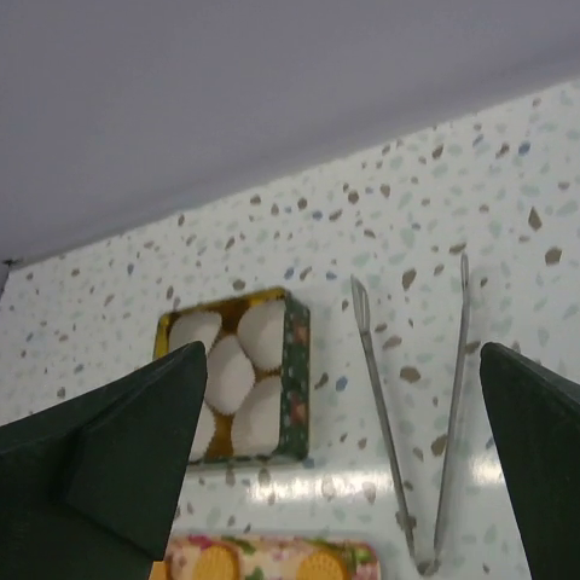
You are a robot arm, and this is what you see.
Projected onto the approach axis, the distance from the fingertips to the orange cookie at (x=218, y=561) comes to 9 mm.
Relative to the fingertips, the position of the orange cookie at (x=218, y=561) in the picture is lower.
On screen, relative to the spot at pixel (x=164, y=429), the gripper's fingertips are higher.
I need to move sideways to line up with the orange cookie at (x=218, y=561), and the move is 117 mm to the left.
